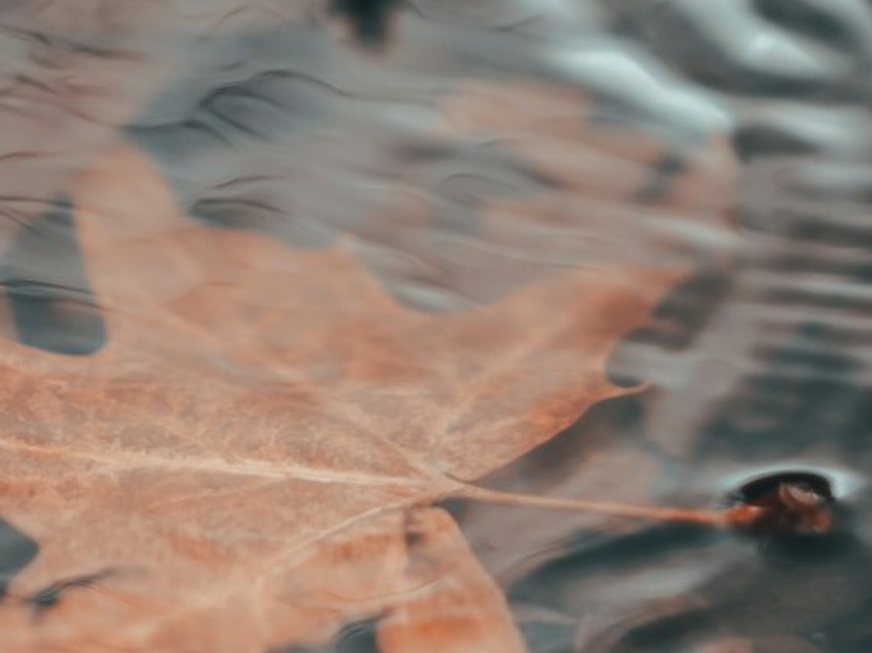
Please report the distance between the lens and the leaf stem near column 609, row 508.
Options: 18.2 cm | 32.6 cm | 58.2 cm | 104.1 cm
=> 32.6 cm
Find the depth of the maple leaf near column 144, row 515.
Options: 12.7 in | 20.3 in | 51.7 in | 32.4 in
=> 12.7 in
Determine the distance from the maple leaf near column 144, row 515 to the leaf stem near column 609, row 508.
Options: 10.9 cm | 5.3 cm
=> 5.3 cm
